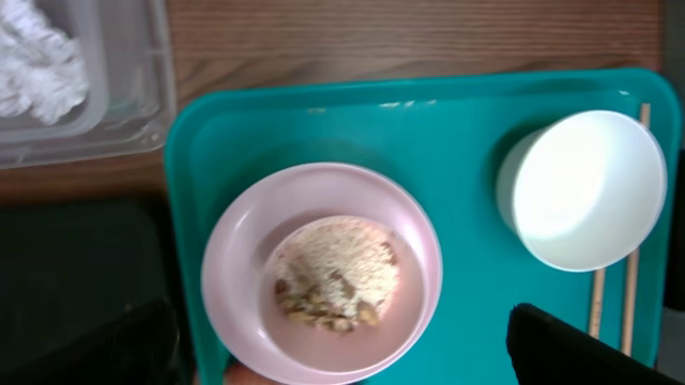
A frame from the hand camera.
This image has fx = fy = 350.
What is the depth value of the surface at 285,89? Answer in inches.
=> 10.0 inches
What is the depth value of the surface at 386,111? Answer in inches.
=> 10.8 inches
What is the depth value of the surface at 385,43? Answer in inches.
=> 10.5 inches
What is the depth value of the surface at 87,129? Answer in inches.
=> 9.9 inches
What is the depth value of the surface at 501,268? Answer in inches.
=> 12.1 inches
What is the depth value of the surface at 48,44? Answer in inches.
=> 8.3 inches
